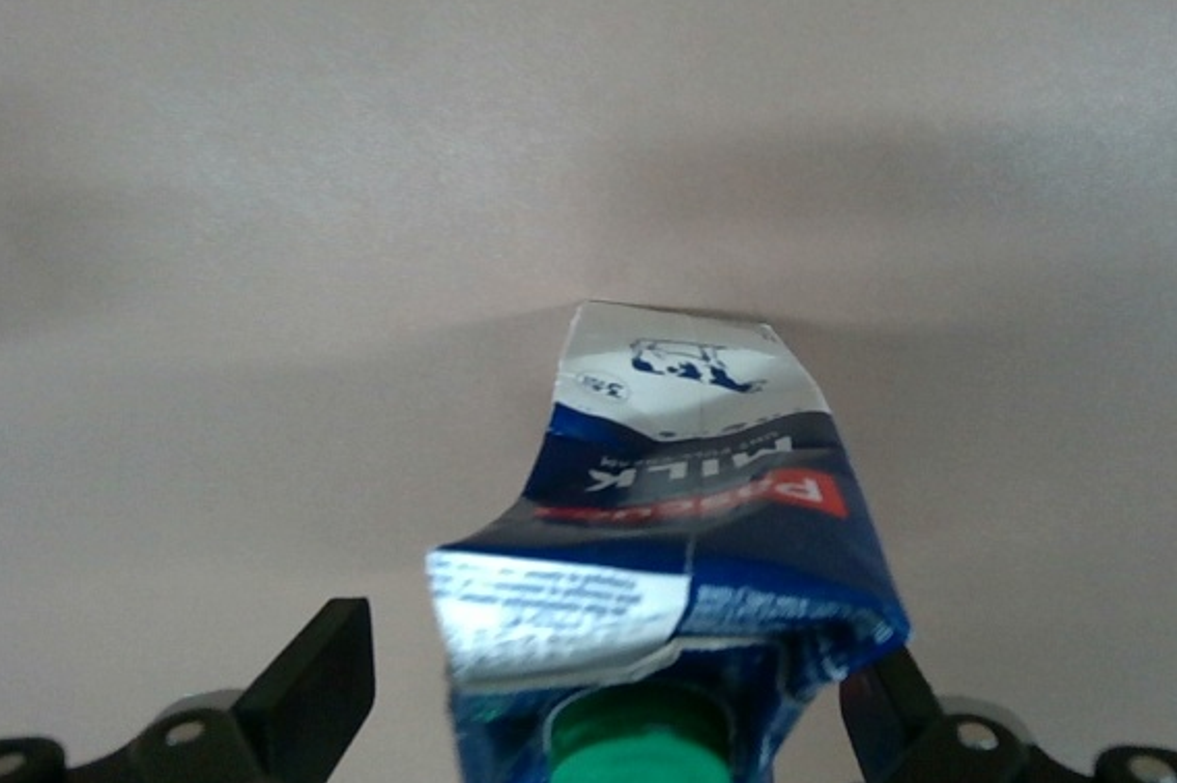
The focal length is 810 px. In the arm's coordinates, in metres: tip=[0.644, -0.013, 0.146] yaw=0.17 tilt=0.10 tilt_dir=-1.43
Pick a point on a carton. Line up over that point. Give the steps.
Carton: at (674, 531)
Where the gripper would land: (606, 654)
Gap right in the image ≈ 0.014 m
Gap up in the image ≈ 0.045 m
Image right, in the arm's axes = (cos(yaw), sin(yaw)) = (cos(0.17), sin(0.17)) = (0.986, 0.169)
Image up, in the arm's axes = (-sin(yaw), cos(yaw)) = (-0.169, 0.986)
Move = gap right × image right + gap up × image up = 0.014 × (0.986, 0.169) + 0.045 × (-0.169, 0.986) = (0.006, 0.047) m
Goal = tip + move = (0.644, -0.013) + (0.006, 0.047) = (0.650, 0.034) m
Distance to move = √(0.006² + 0.047²) = 0.047 m
Lined up before moving (within 0.02 m)? 0.047 ≥ 0.02, so no
